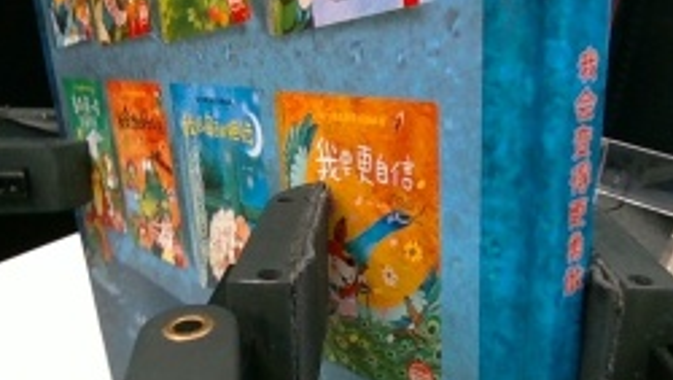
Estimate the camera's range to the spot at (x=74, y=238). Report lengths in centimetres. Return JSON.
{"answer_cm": 52.3}
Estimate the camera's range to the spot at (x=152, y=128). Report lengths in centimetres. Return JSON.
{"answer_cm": 18.2}
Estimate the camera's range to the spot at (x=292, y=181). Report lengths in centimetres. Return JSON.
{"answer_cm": 11.6}
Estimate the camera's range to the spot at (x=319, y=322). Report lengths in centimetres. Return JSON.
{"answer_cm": 9.0}
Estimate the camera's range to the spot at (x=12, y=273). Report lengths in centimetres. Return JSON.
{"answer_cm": 48.1}
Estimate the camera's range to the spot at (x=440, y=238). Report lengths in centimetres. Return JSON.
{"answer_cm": 8.4}
